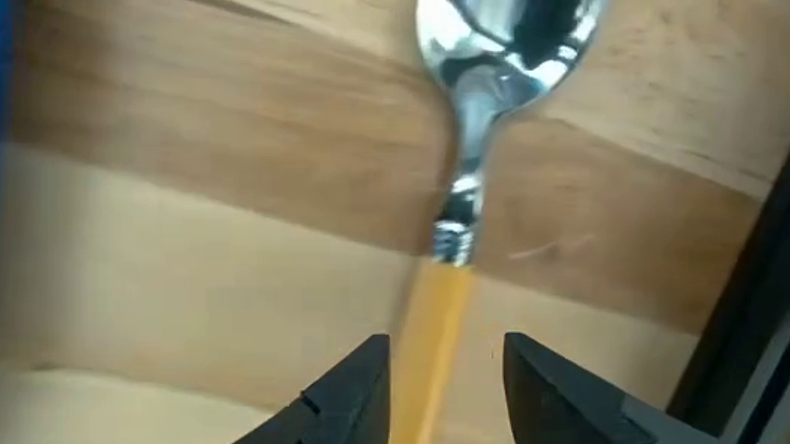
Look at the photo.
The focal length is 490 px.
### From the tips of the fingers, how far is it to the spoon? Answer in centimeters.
~7.4 centimeters

